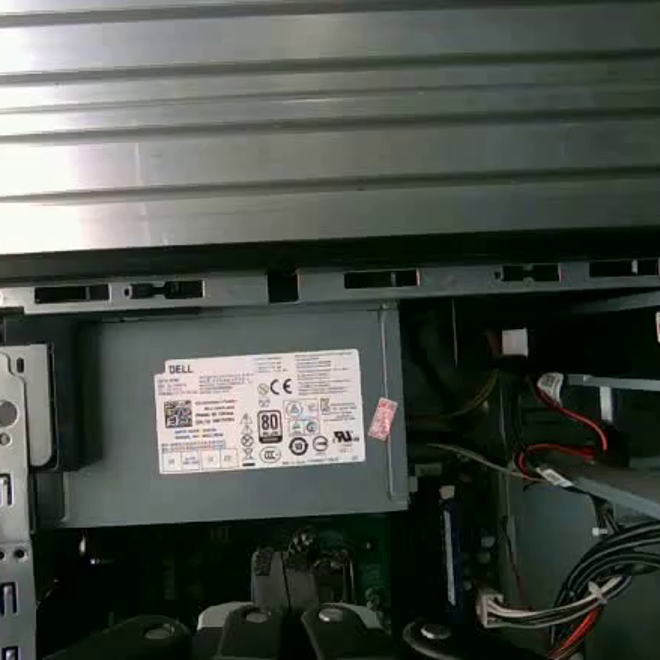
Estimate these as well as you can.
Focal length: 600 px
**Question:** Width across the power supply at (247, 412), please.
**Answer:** 4.1 inches

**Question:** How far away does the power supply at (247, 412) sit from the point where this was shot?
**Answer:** 8.7 inches

